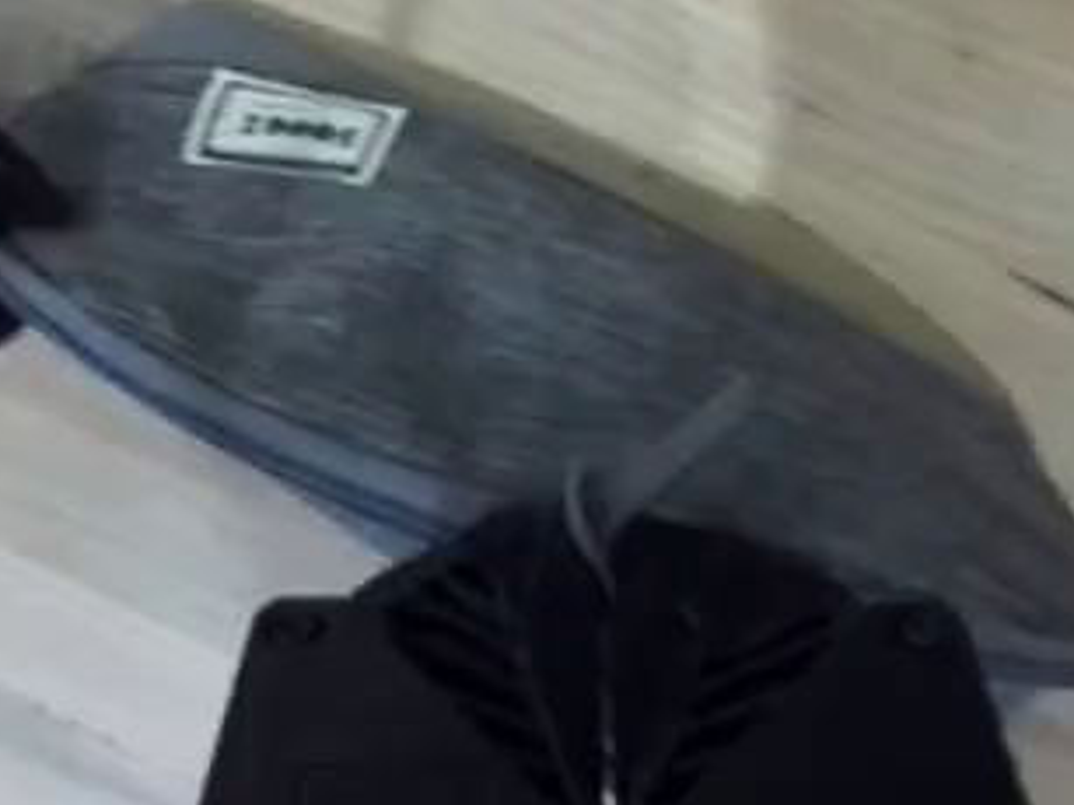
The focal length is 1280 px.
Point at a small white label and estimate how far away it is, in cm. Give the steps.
Location: (281, 127)
Endpoints: (199, 114), (387, 155)
Size in the image = sqrt((387 - 199)^2 + (155 - 114)^2) = 192 px
Actual size: about 3.5 cm
Distance from the camera = focal length * actual size / size in the image = 1280 * 3.5 / 192 = 23.3 cm
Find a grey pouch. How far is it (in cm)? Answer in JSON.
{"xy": [428, 323], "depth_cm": 22.5}
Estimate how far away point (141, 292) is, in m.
0.212
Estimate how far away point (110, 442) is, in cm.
31.8
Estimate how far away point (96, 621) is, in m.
0.342
